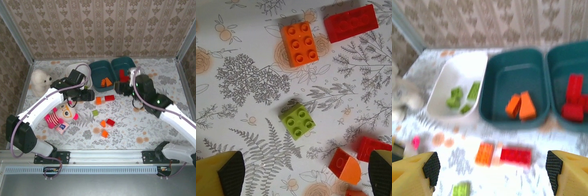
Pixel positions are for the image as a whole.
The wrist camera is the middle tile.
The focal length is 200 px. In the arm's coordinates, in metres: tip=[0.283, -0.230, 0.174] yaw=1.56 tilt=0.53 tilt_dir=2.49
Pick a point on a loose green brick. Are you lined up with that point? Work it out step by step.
Loose green brick: pixel (297, 121)
Where the gripper would land: (262, 111)
Gap right in the image ≈ 0.038 m
Gap up in the image ≈ -0.012 m
Image right, in the arm's axes = (cos(yaw), sin(yaw)) = (cos(1.56), sin(1.56)) = (0.011, 1.000)
Image up, in the arm's axes = (-sin(yaw), cos(yaw)) = (-1.000, 0.011)
Move = gap right * image right + gap up * image up = 0.038 * (0.011, 1.000) + (-0.012) * (-1.000, 0.011) = (0.012, 0.038) m
Target = tip + move = (0.283, -0.230) + (0.012, 0.038) = (0.295, -0.192) m
Distance to move = sqrt(0.012^2 + 0.038^2) = 0.040 m
Lined up (within 0.02 m)? 0.040 >= 0.02, so no
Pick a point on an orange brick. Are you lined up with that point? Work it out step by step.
Orange brick: pixel (299, 44)
Where the gripper would land: (262, 111)
Gap right in the image ≈ 0.039 m
Gap up in the image ≈ 0.078 m
Image right, in the arm's axes = (cos(yaw), sin(yaw)) = (cos(1.56), sin(1.56)) = (0.011, 1.000)
Image up, in the arm's axes = (-sin(yaw), cos(yaw)) = (-1.000, 0.011)
Move = gap right * image right + gap up * image up = 0.039 * (0.011, 1.000) + 0.078 * (-1.000, 0.011) = (-0.078, 0.040) m
Target = tip + move = (0.283, -0.230) + (-0.078, 0.040) = (0.205, -0.190) m
Distance to move = sqrt((-0.078)^2 + 0.040^2) = 0.088 m
Lined up (within 0.02 m)? 0.088 >= 0.02, so no
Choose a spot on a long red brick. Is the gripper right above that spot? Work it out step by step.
Long red brick: pixel (350, 22)
Where the gripper would land: (262, 111)
Gap right in the image ≈ 0.107 m
Gap up in the image ≈ 0.107 m
Image right, in the arm's axes = (cos(yaw), sin(yaw)) = (cos(1.56), sin(1.56)) = (0.011, 1.000)
Image up, in the arm's axes = (-sin(yaw), cos(yaw)) = (-1.000, 0.011)
Move = gap right * image right + gap up * image up = 0.107 * (0.011, 1.000) + 0.107 * (-1.000, 0.011) = (-0.106, 0.108) m
Target = tip + move = (0.283, -0.230) + (-0.106, 0.108) = (0.177, -0.122) m
Distance to move = sqrt((-0.106)^2 + 0.108^2) = 0.151 m
Lined up (within 0.02 m)? 0.151 >= 0.02, so no
